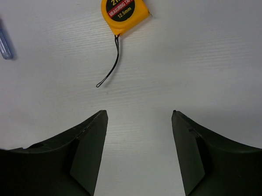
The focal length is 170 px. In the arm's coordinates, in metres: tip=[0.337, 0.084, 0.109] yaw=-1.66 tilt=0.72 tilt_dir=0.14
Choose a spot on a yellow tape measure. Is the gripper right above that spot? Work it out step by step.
Yellow tape measure: pixel (123, 8)
Where the gripper would land: (154, 92)
Error right in the image ≈ -0.038 m
Error up in the image ≈ 0.114 m
Image right, in the arm's axes = (cos(yaw), sin(yaw)) = (cos(-1.66), sin(-1.66)) = (-0.089, -0.996)
Image up, in the arm's axes = (-sin(yaw), cos(yaw)) = (0.996, -0.089)
Move = error right × image right + error up × image up = -0.038 × (-0.089, -0.996) + 0.114 × (0.996, -0.089) = (0.117, 0.028) m
New position = tip + move = (0.337, 0.084) + (0.117, 0.028) = (0.454, 0.112) m
Distance to move = √(0.117² + 0.028²) = 0.120 m
Lined up (within 0.02 m)? 0.120 ≥ 0.02, so no
